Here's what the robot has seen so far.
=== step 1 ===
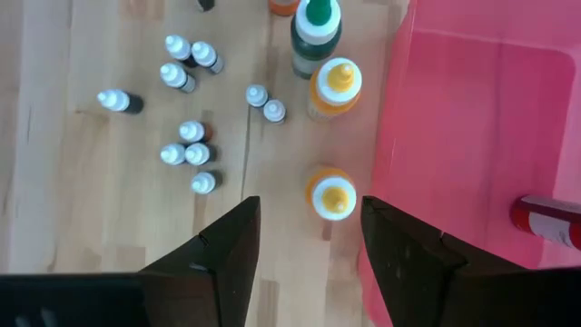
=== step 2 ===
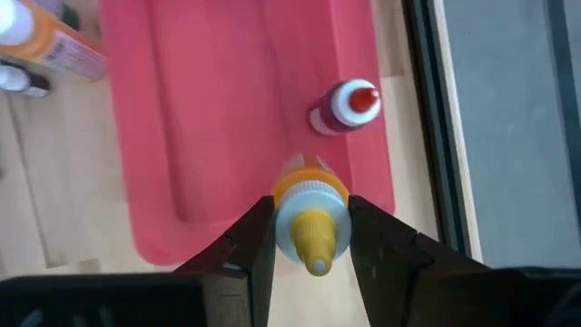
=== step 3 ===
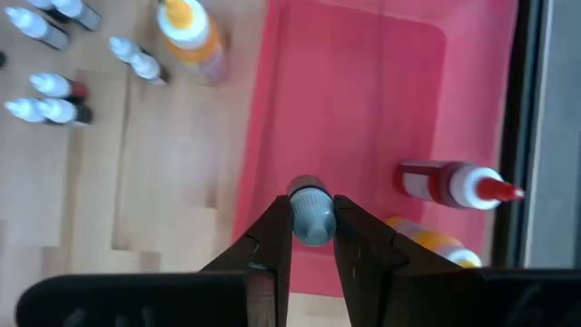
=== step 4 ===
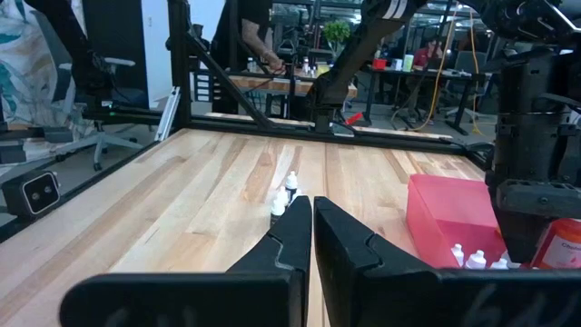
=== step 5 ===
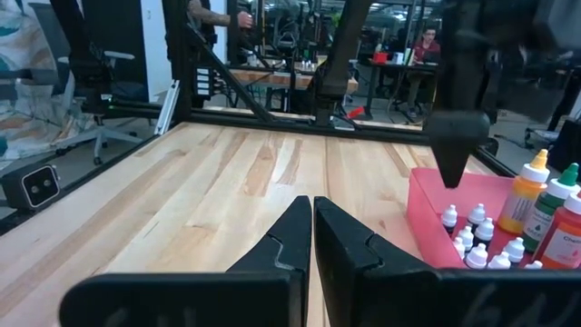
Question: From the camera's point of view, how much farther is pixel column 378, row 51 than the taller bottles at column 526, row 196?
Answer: It's 3.121 meters farther away.

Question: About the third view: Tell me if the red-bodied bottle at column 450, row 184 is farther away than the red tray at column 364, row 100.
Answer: nope

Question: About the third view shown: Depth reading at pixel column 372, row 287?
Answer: Approximately 0.069 meters.

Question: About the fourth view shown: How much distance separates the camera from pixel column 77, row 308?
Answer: That's 0.034 meters.

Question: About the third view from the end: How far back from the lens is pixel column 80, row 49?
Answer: Maybe 0.255 meters.

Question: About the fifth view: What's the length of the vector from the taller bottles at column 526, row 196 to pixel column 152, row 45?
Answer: About 3.131 meters, straight-line.

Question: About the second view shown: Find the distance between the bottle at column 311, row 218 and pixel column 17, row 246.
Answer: They're about 0.297 meters apart.

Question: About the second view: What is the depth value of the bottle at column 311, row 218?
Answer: The bottle at column 311, row 218 sits about 0.093 meters away.

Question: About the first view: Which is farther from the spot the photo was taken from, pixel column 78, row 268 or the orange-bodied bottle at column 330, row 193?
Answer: It would be pixel column 78, row 268.

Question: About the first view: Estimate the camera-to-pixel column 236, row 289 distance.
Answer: 0.072 meters from the camera.

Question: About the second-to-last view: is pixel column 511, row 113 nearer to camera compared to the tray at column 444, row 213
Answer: yep

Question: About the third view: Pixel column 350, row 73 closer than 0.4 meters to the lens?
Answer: yep

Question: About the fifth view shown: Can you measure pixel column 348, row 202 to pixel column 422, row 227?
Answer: About 0.124 meters apart.

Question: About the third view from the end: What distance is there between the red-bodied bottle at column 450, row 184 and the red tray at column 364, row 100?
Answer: Best guess: 0.116 meters.

